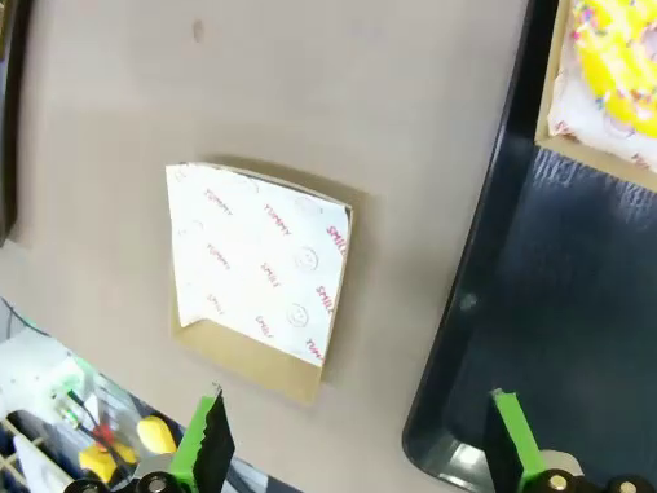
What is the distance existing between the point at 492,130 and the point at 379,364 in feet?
0.560

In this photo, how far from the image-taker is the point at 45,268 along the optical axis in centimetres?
46.7

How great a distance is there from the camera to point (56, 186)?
16.71 inches

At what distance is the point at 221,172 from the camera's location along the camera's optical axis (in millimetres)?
301

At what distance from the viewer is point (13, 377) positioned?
61.8 cm

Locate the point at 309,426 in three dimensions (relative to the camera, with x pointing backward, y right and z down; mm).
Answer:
(-354, -16, 142)

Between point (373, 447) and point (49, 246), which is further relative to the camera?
point (49, 246)

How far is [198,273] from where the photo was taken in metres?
0.343

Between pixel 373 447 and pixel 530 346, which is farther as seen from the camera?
pixel 373 447

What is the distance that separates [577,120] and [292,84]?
0.175 meters

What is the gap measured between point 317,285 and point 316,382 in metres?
0.071

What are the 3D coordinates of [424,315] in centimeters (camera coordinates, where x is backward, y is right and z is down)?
(-29.1, 6.1, 4.3)

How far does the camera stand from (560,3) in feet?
0.598

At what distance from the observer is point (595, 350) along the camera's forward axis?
0.791 feet

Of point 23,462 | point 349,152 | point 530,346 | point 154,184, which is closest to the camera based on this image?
point 530,346

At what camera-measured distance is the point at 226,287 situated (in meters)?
0.352

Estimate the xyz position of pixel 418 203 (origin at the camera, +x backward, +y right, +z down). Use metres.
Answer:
(-0.276, 0.053, -0.026)

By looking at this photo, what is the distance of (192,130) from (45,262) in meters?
0.273

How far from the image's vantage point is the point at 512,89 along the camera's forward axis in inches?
8.20

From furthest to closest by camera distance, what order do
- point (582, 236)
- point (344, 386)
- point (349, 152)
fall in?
point (344, 386) > point (349, 152) > point (582, 236)

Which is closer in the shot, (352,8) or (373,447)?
(352,8)

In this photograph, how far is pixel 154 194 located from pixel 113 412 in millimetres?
524

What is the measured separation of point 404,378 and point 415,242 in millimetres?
96
